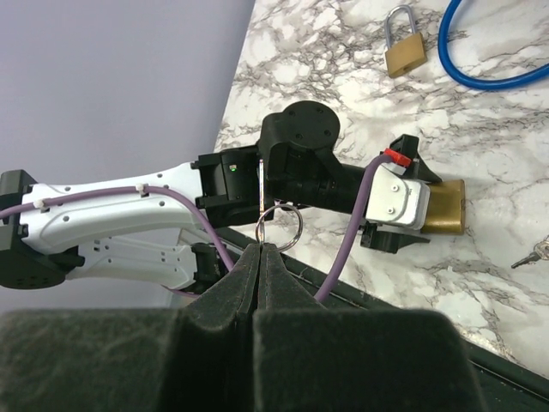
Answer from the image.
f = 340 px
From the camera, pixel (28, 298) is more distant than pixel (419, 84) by 20.9 cm.
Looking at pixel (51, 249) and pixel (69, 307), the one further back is pixel (69, 307).
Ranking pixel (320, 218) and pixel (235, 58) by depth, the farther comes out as pixel (235, 58).
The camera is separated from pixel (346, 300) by 51.1 cm.
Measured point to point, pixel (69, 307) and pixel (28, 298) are 8.8 cm apart.
